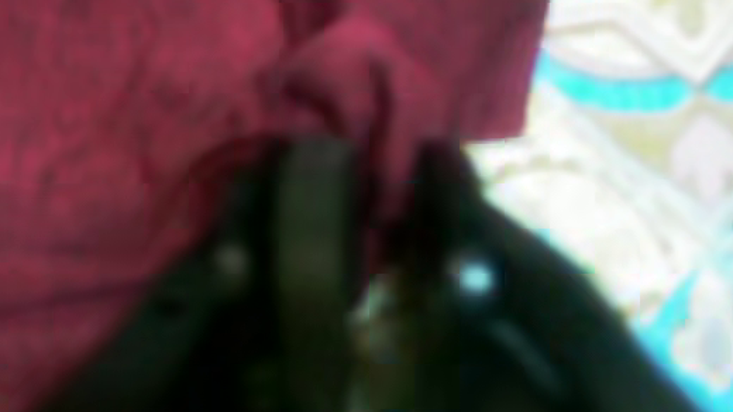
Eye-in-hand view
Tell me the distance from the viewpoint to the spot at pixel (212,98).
About 11.9 centimetres
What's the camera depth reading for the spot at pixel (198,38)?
About 12.1 centimetres
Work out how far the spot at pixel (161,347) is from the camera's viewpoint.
About 7.8 centimetres
